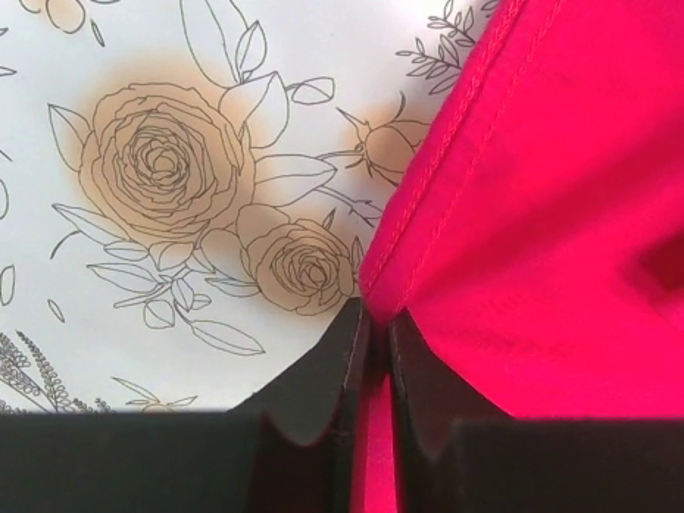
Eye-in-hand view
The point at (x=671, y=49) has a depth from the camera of 11.7 centimeters.
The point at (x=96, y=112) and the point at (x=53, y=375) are 7.9 centimeters apart.
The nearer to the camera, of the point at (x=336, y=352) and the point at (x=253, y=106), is the point at (x=336, y=352).
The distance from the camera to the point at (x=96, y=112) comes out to 13.4 centimeters.
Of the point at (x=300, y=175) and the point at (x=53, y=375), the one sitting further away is the point at (x=53, y=375).
